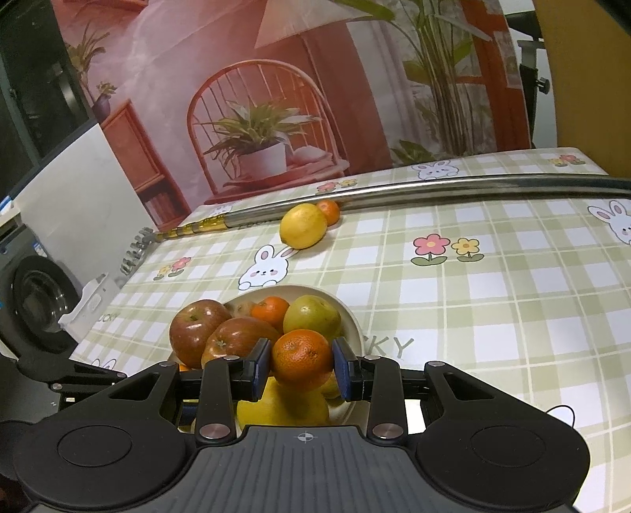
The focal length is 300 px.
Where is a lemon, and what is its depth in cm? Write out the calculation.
Pixel: (303, 225)
Opposite edges: (282, 242), (321, 212)
Span in the image = √((321 - 282)² + (242 - 212)²) = 49 px
True span ≈ 6.3 cm
Distance from the camera = focal length · true span / span in the image = 300 · 6.3 / 49 = 38.6 cm
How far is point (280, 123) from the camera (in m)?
0.693
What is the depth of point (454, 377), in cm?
8.4
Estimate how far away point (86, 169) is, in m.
1.108
